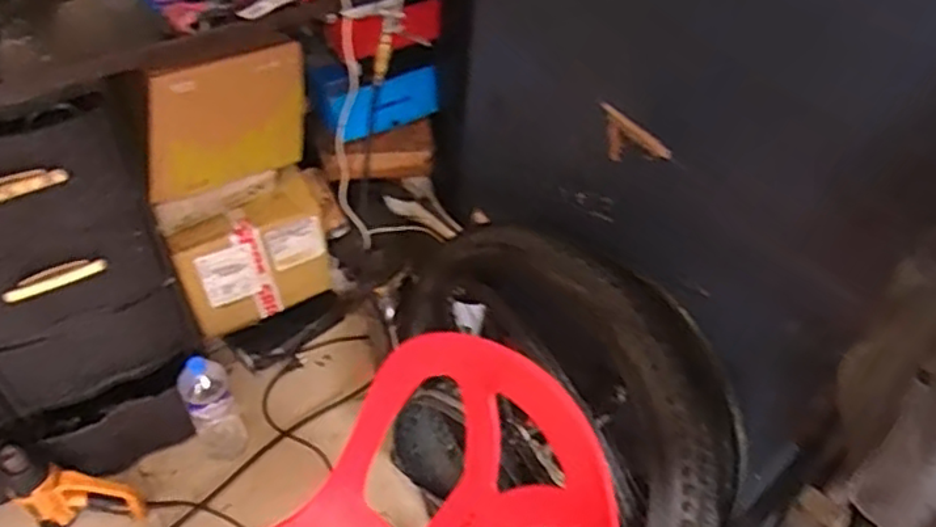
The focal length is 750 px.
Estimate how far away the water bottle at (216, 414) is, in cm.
146.2
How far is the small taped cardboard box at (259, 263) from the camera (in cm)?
145.1
